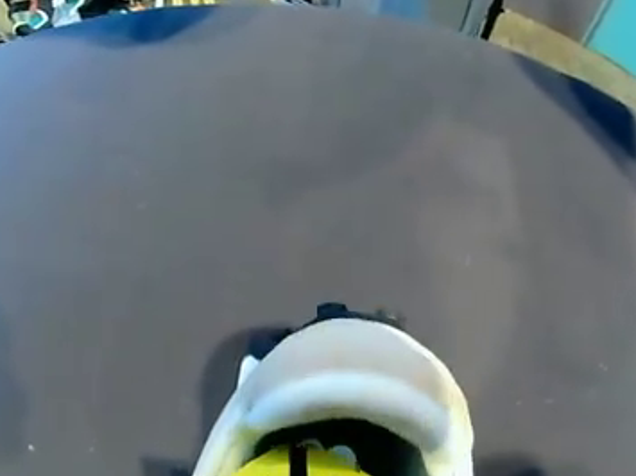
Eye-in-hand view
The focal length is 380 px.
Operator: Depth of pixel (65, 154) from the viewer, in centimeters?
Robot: 23.9 cm
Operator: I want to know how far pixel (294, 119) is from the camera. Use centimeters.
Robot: 24.6 cm
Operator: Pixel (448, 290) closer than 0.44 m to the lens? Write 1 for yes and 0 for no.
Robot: 1
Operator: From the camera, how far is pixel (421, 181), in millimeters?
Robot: 226 mm
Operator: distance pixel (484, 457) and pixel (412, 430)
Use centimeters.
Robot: 13.8 cm
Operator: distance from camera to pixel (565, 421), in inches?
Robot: 6.5 in
